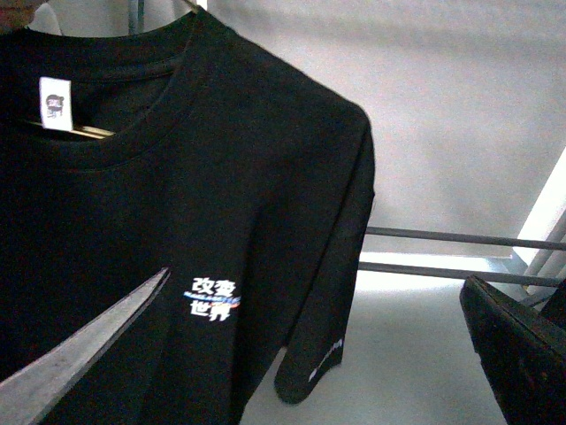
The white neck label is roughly 2.0cm across.
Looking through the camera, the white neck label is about 23.0cm away.
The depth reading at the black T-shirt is 25.2cm.
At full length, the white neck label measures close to 3.2cm.
